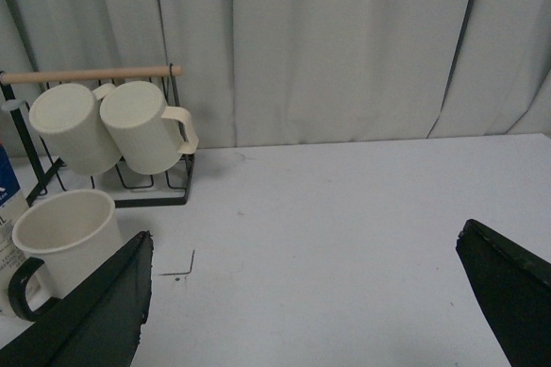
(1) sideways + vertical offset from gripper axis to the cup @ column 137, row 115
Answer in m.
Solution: left by 0.148 metres, then down by 0.111 metres
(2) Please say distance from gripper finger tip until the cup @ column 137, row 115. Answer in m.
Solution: 0.362 metres
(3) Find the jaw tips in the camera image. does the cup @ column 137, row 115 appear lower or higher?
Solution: higher
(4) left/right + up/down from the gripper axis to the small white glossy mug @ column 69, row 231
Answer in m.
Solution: left by 0.223 metres, then down by 0.222 metres
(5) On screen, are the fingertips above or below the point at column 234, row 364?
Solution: above
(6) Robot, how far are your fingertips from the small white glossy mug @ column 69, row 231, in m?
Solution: 0.396 metres
